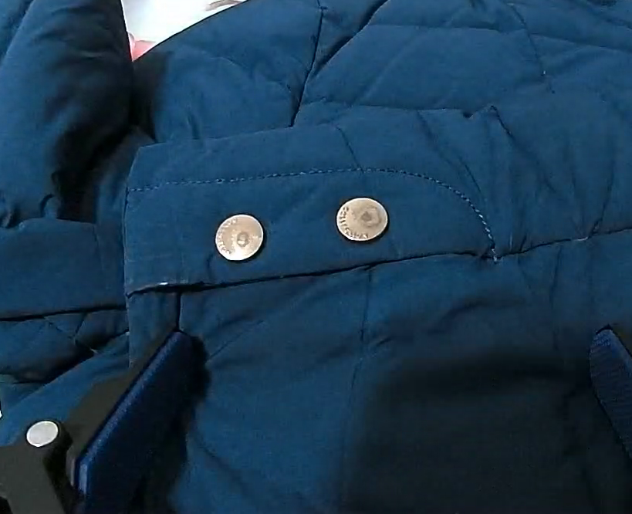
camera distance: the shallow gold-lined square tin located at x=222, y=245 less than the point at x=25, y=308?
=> I don't see the shallow gold-lined square tin anywhere in the frame.
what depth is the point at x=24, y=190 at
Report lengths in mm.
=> Maybe 123 millimetres.
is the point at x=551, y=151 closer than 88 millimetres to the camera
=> Nope
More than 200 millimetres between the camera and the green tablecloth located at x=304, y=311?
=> I can't find the green tablecloth in this picture.
